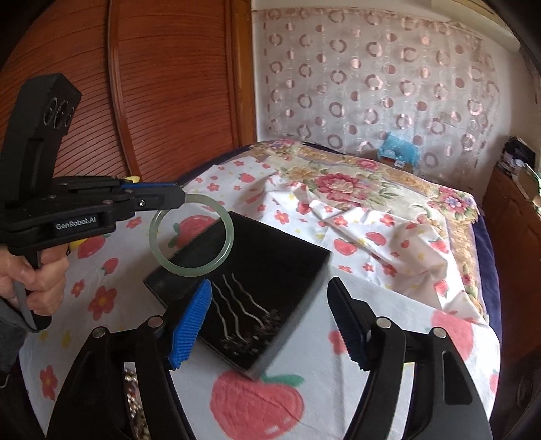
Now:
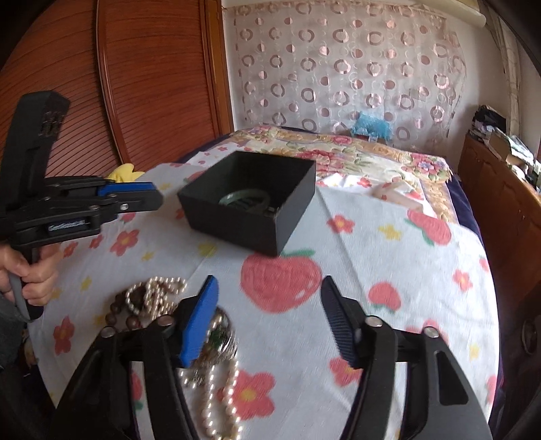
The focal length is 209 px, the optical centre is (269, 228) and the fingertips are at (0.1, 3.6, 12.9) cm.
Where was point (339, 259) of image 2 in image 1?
[329, 393]
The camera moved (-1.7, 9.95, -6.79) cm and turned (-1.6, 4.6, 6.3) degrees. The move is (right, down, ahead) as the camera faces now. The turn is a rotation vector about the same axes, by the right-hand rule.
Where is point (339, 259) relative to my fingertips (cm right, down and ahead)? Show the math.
In image 1: (329, 393)
Lens distortion: too large to triangulate
Depth ≈ 20.8 cm
Right of the camera ≈ 7.3 cm
Down from the camera ≈ 3.3 cm
From the fingertips = (right, down, depth) - fingertips = (7.3, 3.3, 20.8) - (0.1, 3.6, 12.9) = (7.2, -0.3, 7.9) cm
If I closed now, would that point be between the fingertips? no
